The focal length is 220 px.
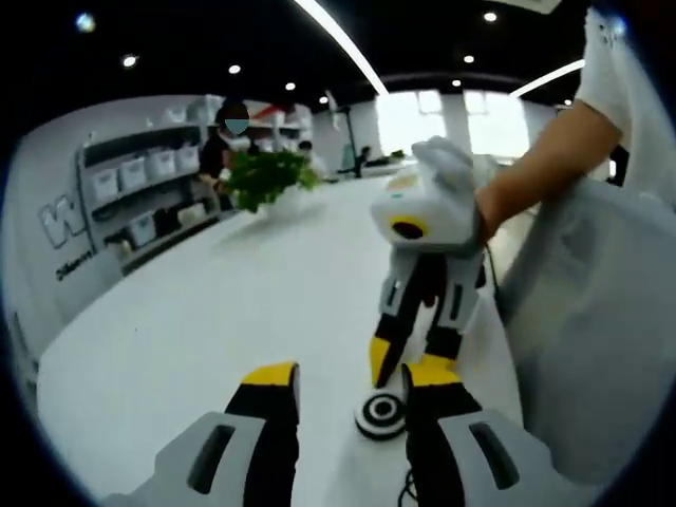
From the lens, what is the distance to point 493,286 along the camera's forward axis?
0.271 m

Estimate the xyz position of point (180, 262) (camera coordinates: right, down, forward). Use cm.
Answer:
(-56.4, 1.2, 61.3)

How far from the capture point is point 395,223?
0.150m

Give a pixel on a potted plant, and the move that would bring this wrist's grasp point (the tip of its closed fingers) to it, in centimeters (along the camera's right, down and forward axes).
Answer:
(264, 174), offset (-27.7, -34.1, 56.8)

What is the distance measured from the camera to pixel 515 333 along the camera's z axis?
19.7 centimetres

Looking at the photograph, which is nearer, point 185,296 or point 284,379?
point 284,379

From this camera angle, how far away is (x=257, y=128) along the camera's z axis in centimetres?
270.5

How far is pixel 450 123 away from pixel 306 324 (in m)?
5.266

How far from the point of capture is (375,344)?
7.29 inches

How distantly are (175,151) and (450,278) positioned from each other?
2.453 m

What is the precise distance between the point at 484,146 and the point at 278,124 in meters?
4.177

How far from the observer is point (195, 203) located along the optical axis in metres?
2.337

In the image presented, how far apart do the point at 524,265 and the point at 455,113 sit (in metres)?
5.233

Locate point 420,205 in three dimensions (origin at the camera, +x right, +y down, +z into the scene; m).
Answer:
(0.047, -0.034, 0.133)

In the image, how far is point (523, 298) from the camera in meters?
0.208

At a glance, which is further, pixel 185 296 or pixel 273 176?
pixel 273 176

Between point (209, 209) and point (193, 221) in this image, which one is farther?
point (209, 209)

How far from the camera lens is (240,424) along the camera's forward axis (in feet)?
0.176
